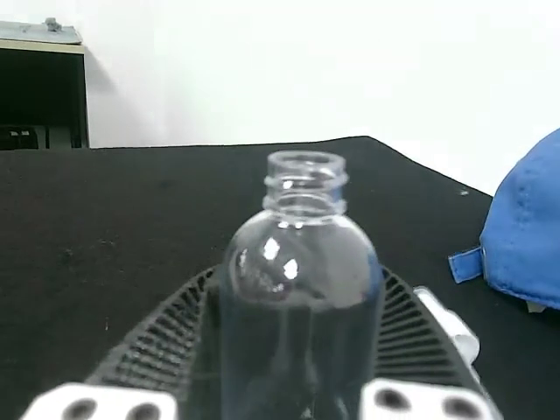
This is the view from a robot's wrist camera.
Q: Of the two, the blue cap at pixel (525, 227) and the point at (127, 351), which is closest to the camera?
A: Closer: the point at (127, 351)
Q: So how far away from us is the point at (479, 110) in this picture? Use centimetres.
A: I'd say 43.6 centimetres.
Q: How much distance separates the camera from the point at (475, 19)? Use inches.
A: 16.9 inches from the camera.
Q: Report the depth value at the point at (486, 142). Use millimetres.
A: Maybe 432 millimetres.
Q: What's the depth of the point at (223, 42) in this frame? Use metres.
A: I'd say 0.945 metres.
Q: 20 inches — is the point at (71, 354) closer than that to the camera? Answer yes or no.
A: yes
